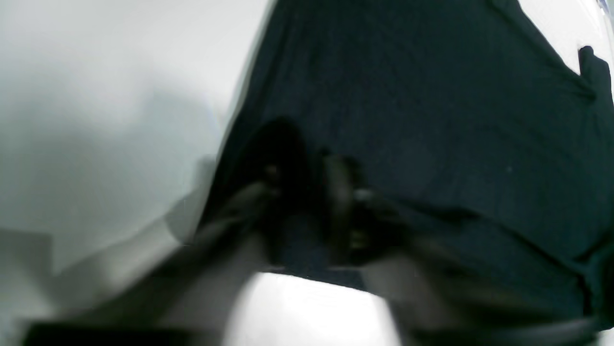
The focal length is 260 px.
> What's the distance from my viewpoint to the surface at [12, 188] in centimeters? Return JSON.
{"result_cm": 10.5}
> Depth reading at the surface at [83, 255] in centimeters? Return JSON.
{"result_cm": 11.5}
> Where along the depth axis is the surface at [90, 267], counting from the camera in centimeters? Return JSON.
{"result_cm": 11.5}
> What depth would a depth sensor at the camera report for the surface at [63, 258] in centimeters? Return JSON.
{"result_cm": 11.1}
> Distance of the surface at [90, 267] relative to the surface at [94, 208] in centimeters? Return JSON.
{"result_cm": 2.7}
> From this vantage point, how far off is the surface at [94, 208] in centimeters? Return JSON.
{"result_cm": 11.7}
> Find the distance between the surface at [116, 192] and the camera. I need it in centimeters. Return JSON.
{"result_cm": 12.1}
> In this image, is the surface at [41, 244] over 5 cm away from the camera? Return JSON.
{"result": true}
